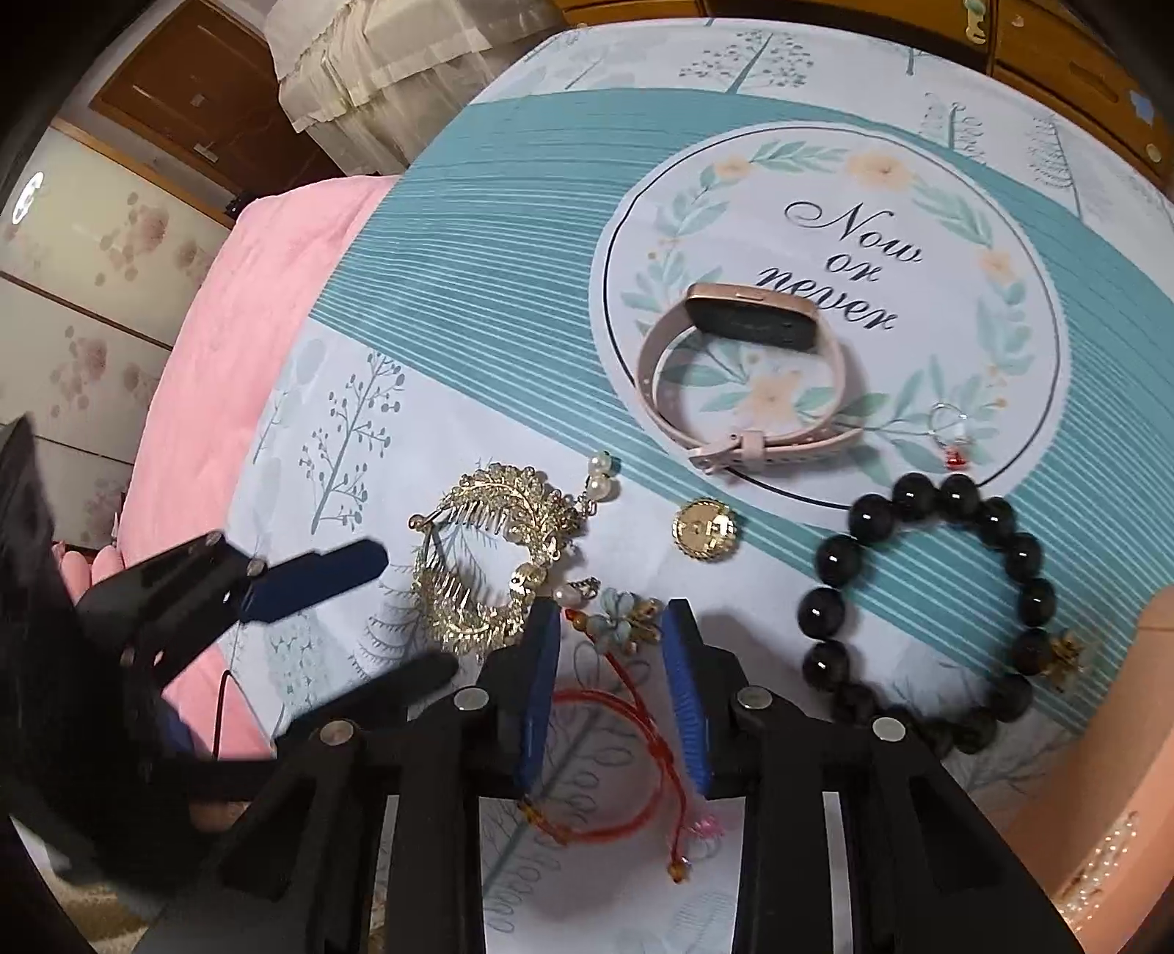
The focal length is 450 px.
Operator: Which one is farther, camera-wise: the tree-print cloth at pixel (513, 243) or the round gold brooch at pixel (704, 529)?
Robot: the tree-print cloth
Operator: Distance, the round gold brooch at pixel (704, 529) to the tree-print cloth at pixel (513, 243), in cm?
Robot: 16.9 centimeters
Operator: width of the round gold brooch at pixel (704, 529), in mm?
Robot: 21 millimeters
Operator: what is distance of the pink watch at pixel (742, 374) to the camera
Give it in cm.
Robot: 14.3 centimeters
